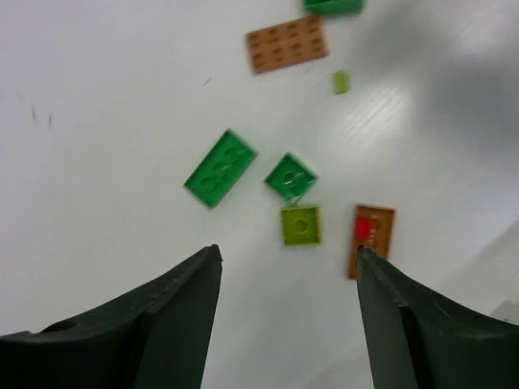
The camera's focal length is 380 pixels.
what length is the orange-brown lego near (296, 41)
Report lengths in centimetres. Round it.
~6 centimeters

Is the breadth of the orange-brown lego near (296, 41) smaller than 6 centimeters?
Yes

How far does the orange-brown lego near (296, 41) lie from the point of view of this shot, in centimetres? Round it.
~30 centimeters

